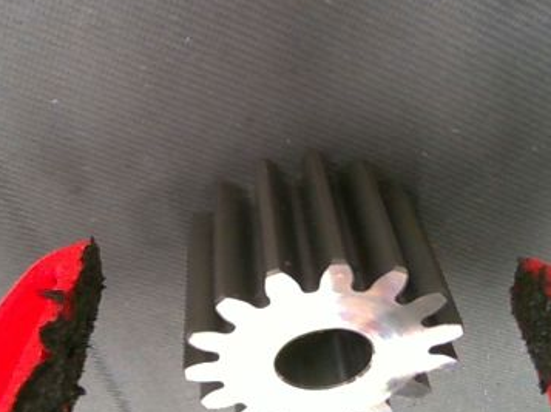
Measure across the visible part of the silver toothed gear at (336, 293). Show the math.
Real size ≈ 3.6 cm
Edge pixels: (189, 293), (448, 293)
Apparent size = 448 − 189 = 259 px
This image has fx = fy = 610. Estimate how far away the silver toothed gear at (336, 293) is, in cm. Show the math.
Distance = focal length × real size ÷ apparent size = 610 × 3.6 ÷ 259 = 8.5 cm
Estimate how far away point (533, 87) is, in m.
0.097
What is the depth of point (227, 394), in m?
0.090
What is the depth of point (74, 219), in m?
0.107
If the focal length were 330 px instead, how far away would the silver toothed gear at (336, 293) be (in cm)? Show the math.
Distance = focal length × real size ÷ apparent size = 330 × 3.6 ÷ 259 = 4.6 cm
